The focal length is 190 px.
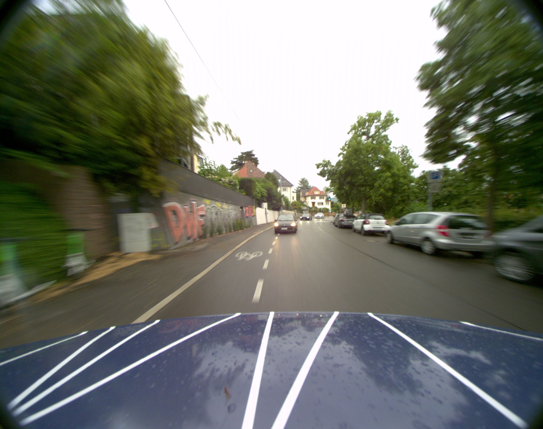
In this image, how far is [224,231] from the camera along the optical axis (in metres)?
13.7

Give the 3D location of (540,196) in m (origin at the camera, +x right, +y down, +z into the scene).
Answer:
(8.69, -0.65, 6.19)

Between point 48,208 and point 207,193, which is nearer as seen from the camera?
point 48,208

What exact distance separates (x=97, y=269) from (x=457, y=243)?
438 inches

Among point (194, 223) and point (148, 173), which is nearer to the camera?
point (148, 173)

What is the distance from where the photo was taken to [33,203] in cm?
512

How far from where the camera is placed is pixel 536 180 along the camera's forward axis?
21.1 feet

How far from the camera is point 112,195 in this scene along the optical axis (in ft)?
21.9

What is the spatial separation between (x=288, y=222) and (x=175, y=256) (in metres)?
9.71

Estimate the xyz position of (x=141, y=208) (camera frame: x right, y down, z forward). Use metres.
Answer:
(-4.90, -0.32, 7.14)

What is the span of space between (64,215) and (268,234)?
36.6 ft

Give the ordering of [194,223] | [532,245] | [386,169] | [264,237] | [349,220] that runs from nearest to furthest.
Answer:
[532,245], [194,223], [264,237], [349,220], [386,169]

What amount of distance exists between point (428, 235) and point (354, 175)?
1523 centimetres

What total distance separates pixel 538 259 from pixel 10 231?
10.5 meters

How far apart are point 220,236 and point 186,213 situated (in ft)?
13.1

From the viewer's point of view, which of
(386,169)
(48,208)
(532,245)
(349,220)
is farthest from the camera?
(386,169)

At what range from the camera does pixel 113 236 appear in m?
6.90

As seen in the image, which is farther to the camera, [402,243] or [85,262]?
[402,243]

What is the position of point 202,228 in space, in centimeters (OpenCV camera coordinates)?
(-382, 62, 1031)

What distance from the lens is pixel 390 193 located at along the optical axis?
18.5 m

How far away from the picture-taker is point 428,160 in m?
7.59

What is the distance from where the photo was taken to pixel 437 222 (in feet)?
22.0

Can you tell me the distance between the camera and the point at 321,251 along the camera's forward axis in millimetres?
7828
